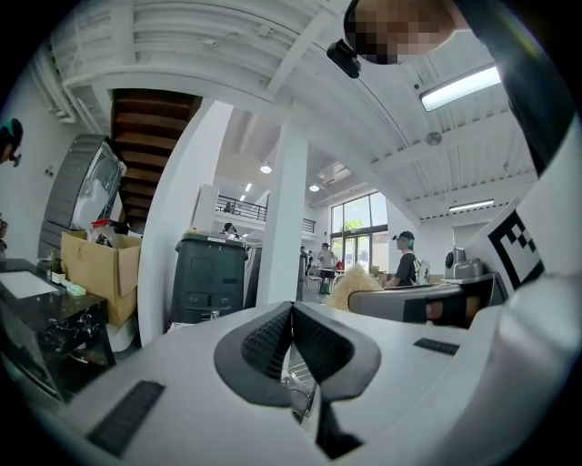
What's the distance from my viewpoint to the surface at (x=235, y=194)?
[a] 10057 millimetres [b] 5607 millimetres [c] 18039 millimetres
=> b
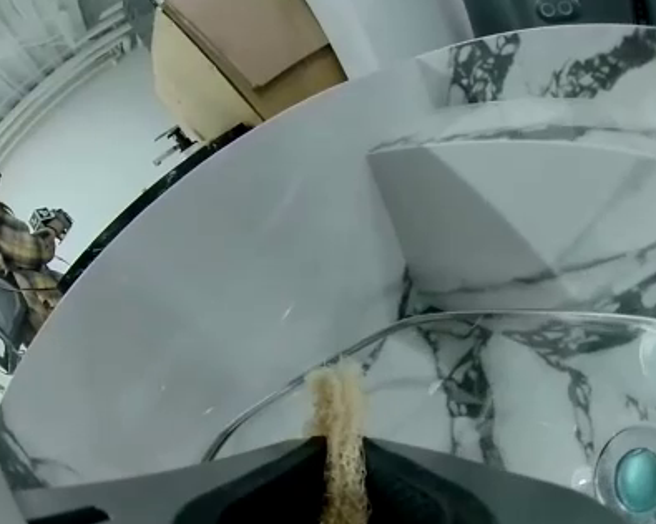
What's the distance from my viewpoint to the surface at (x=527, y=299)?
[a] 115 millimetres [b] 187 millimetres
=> a
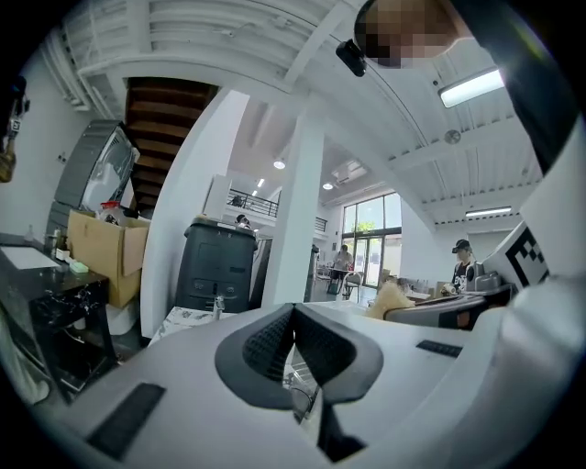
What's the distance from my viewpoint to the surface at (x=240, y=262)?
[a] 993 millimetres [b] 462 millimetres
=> a
